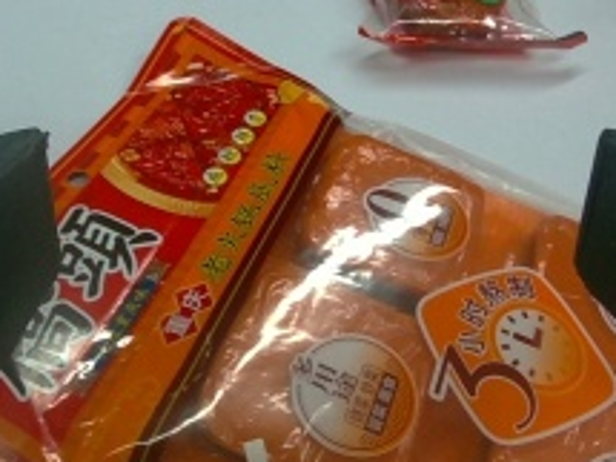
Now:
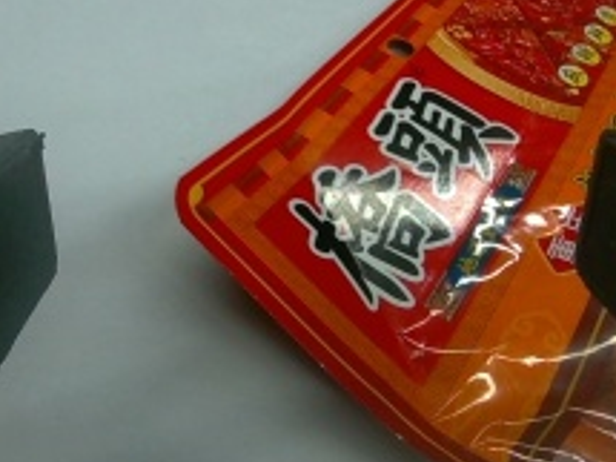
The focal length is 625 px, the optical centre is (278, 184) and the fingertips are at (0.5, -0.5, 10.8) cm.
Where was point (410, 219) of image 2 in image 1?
[62, 323]
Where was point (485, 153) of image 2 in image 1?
[131, 257]
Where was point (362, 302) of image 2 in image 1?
[14, 397]
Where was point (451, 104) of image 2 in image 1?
[110, 221]
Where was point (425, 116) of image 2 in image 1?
[87, 235]
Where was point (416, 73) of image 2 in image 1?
[87, 198]
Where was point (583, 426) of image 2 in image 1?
[165, 457]
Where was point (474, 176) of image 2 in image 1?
[119, 277]
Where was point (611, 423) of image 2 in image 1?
[183, 451]
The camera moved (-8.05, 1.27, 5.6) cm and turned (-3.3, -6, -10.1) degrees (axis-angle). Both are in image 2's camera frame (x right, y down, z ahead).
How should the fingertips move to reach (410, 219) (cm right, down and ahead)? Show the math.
Same point in image 1: (62, 323)
Lens distortion: small
Corrected for the turn = (62, 323) rotated by (3.3, 6, 10.1) degrees = (117, 249)
Parallax in x = 117 - 410 = -293 px
Pixels from centre = 117 - 278 = -161 px
Depth = (focal length · move right - pixels from centre · move ahead) / parallax = (625 · (-8.05) - (-161) · 5.6) / (-293) = (-5031.25 - (-901.6)) / (-293) = -4129.65 / (-293) = 14.1 cm
Right of the camera = (x - centre x) · depth / focal length = (410 - 278) · 14.1 / 625 = 3.0 cm
Down from the camera = (y - centre y) · depth / focal length = (219 - 184) · 14.1 / 625 = 0.8 cm
From the fingertips = (right, down, depth) - fingertips = (3.0, 0.8, 14.1) - (0.5, -0.5, 10.8) = (2.5, 1.3, 3.3) cm
Between the fingers? no
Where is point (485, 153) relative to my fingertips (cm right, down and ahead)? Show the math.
Same point in image 1: (131, 257)
Lens distortion: small
Corrected for the turn = (131, 257) rotated by (3.3, 6, 10.1) degrees = (192, 199)
Parallax in x = 192 - 485 = -293 px
Pixels from centre = 192 - 278 = -86 px
Depth = (focal length · move right - pixels from centre · move ahead) / parallax = (625 · (-8.05) - (-86) · 5.6) / (-293) = (-5031.25 - (-481.6)) / (-293) = -4549.65 / (-293) = 15.5 cm
Right of the camera = (x - centre x) · depth / focal length = (485 - 278) · 15.5 / 625 = 5.1 cm
Down from the camera = (y - centre y) · depth / focal length = (153 - 184) · 15.5 / 625 = -0.8 cm
From the fingertips = (right, down, depth) - fingertips = (5.1, -0.8, 15.5) - (0.5, -0.5, 10.8) = (4.6, -0.3, 4.7) cm
Between the fingers? no
